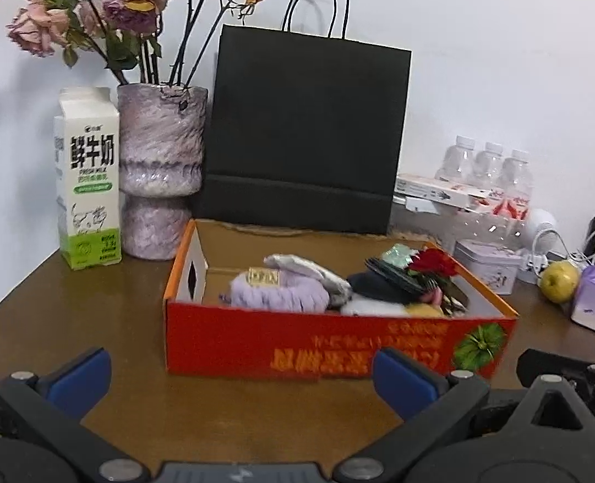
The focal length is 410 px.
distance camera pixel (430, 303)
(in meters)
Answer:
0.389 metres
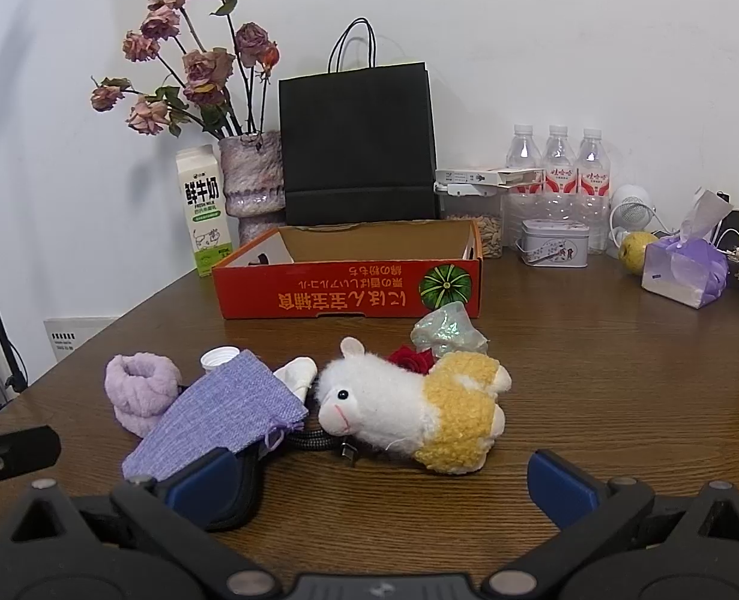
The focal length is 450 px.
distance camera pixel (475, 309)
(in meters)
Answer:
0.497 metres
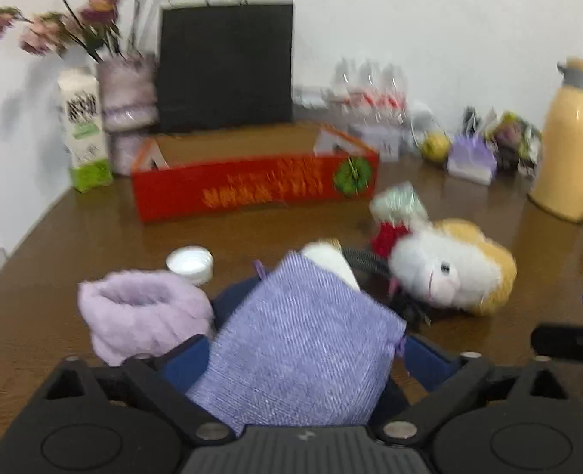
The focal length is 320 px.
distance camera pixel (183, 378)
(in meters)
Answer:
0.111 metres
